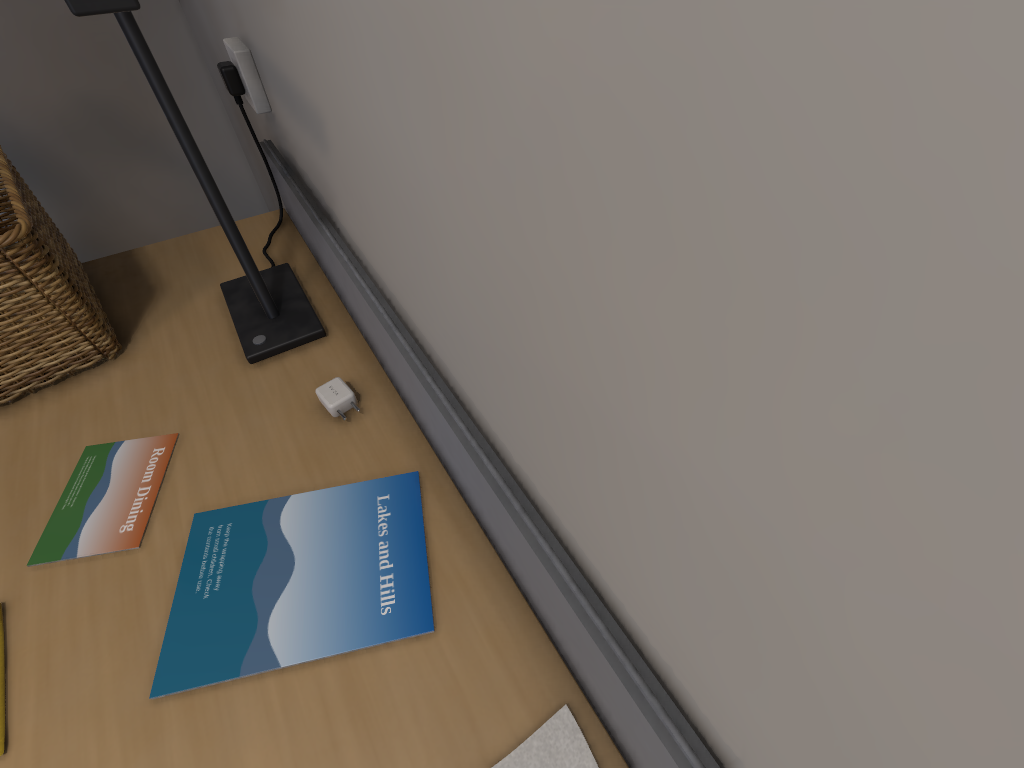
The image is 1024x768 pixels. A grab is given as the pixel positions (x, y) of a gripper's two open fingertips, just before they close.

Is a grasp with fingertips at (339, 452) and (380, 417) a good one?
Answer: No

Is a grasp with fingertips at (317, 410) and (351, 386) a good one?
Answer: Yes

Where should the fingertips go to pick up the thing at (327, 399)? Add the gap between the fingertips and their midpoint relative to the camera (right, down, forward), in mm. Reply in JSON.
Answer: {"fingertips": [[321, 417], [360, 392]], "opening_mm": 58, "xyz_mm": [-218, 27, 593]}

